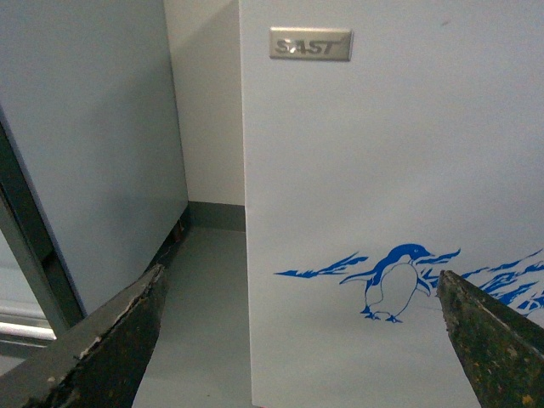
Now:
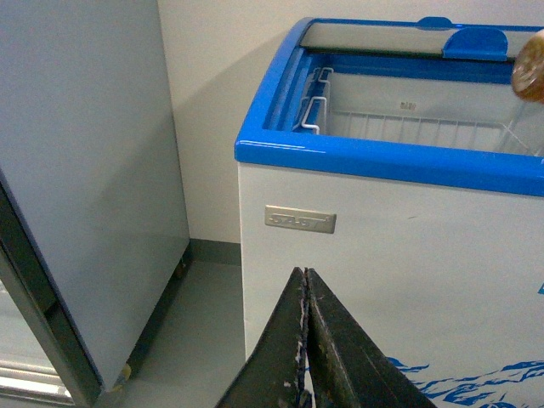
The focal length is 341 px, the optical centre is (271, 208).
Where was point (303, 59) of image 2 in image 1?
hidden
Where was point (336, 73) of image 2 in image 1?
hidden
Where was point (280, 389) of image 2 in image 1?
on the gripper
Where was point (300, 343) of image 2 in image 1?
on the gripper
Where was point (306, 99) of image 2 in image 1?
hidden
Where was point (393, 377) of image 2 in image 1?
on the gripper
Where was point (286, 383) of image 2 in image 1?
on the gripper
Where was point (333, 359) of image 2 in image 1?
on the gripper
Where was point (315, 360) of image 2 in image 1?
on the gripper
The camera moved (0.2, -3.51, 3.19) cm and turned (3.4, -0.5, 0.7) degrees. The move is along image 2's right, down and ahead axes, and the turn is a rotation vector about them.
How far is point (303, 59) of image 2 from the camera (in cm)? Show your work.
In image 1: hidden, so can't triangulate
Depth by eye ≈ 47.4 cm
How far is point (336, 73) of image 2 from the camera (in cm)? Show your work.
In image 1: hidden, so can't triangulate
Depth by eye ≈ 69.7 cm
